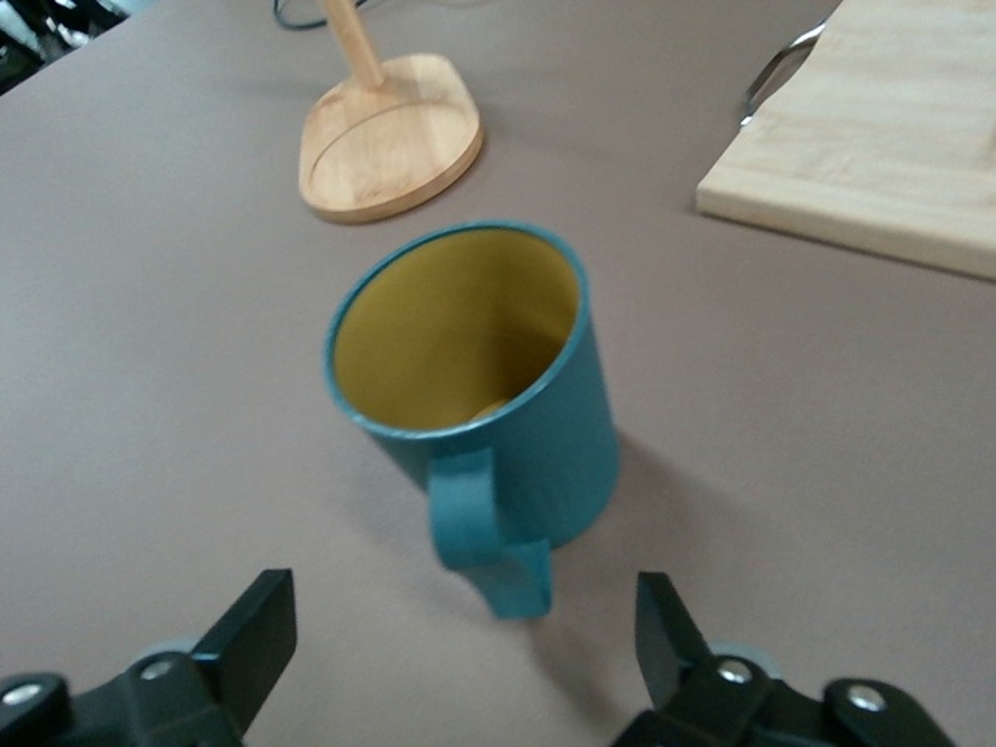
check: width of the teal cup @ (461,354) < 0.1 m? yes
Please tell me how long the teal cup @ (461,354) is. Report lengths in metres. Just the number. 0.119
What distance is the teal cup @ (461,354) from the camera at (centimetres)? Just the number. 23.8
